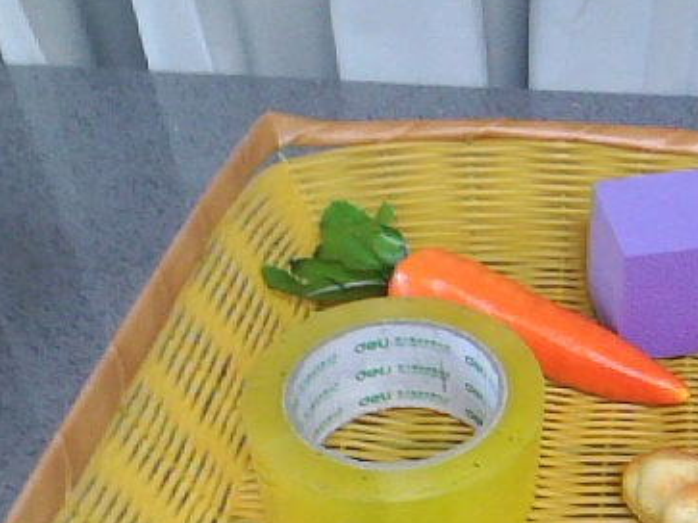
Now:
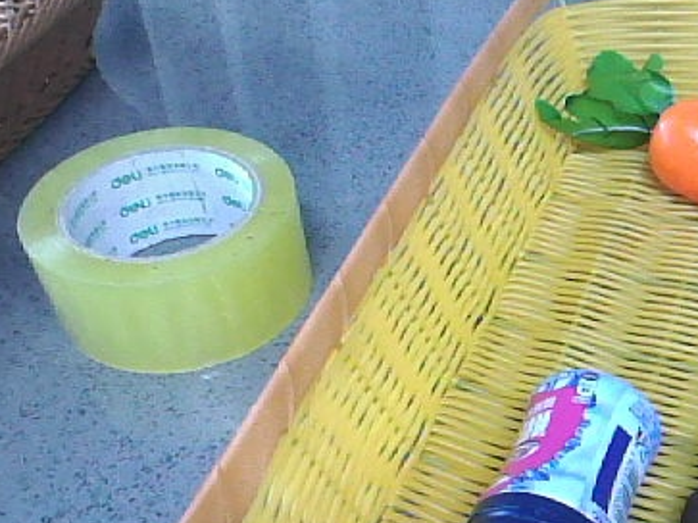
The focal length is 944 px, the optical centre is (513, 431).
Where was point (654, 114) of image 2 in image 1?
[390, 266]
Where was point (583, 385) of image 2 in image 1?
out of view
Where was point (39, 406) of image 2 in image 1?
out of view
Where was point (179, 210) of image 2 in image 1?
out of view
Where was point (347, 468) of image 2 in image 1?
out of view
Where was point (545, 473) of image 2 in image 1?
out of view
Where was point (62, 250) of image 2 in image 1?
out of view
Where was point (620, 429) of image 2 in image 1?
out of view
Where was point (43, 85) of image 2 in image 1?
out of view
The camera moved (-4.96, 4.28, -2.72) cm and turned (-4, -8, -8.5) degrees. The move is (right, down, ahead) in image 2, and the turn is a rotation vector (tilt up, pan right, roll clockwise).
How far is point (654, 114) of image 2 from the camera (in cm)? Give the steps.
Match in image 1: (390, 266)
Lens distortion: small
Without the rotation = (390, 266) rotated by (4, 8, 8.5) degrees = (552, 192)
Shift in x = 552 - 654 = -102 px
Pixels from centre = 552 - 513 = 39 px
Depth = (focal length * move right - pixels from centre * move ahead) / shift = (944 * (-4.96) - 39 * (-2.72)) / (-102) = (-4682.24 - (-106.08)) / (-102) = -4576.16 / (-102) = 44.9 cm
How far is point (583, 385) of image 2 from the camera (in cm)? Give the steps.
Match in image 1: out of view, so can't triangulate
Depth by eye ~ 31.2 cm
